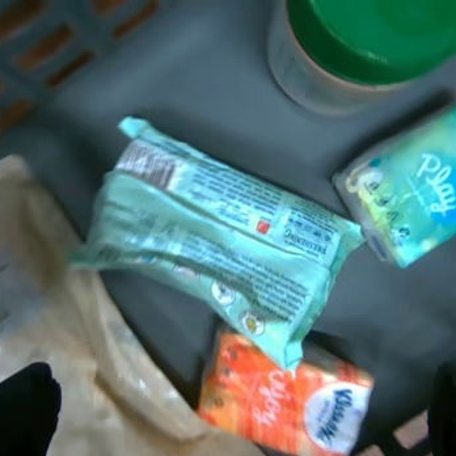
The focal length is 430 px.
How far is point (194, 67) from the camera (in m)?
0.209
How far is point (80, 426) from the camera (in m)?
0.196
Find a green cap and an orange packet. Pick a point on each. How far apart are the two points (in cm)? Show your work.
Green cap: at (376, 41), depth ~ 13.1 cm
Orange packet: at (292, 410), depth ~ 20.2 cm
Difference in the image plane ~ 14.4 cm
Depth difference = 20.2 - 13.1 = 7.1 cm
Straight-line distance = sqrt(difference in the image plane**2 + depth difference**2) = sqrt(14.4**2 + 7.1**2) = 16.1 cm
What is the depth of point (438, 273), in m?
0.223
